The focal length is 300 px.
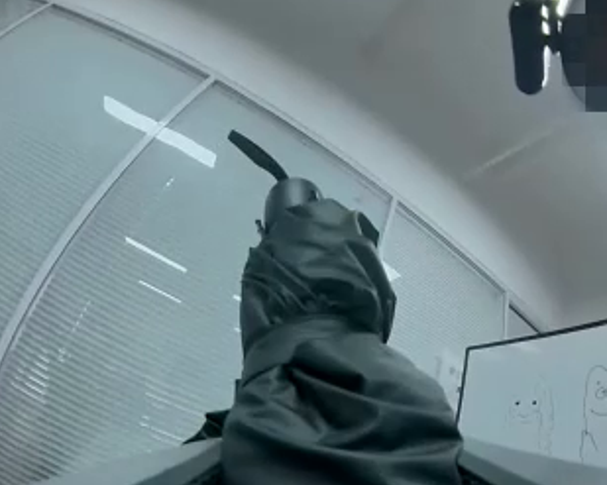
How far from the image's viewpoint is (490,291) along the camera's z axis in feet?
5.849

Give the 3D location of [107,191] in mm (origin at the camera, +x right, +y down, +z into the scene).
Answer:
(-710, -204, 1000)

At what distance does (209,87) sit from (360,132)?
0.890 meters

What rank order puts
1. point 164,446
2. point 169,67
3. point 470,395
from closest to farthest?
1. point 164,446
2. point 470,395
3. point 169,67

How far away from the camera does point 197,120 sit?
1.293 m

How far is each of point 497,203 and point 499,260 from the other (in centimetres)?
52.1

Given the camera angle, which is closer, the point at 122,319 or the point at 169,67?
the point at 122,319

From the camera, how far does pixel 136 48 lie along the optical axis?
51.95 inches

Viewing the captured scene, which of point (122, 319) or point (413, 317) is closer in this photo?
point (122, 319)

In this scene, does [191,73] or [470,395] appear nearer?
[470,395]

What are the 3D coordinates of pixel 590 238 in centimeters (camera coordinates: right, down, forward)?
(248.7, -14.5, 196.0)

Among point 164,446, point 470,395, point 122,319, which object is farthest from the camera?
point 470,395

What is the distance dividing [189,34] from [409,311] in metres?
1.908

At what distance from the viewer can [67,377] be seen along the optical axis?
71.6cm

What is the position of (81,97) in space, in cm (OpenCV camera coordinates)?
(-94.1, -65.0, 109.5)

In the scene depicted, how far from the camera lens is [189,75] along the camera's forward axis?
1.383 meters

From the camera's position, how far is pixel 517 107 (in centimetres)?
177.3

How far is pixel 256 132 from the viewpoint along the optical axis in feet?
4.630

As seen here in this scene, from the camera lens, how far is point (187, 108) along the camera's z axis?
129.9 centimetres

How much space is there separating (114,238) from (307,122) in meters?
1.118

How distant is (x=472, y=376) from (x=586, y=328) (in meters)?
0.551

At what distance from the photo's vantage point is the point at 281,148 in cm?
144.4

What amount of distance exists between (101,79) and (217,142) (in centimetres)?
62.6
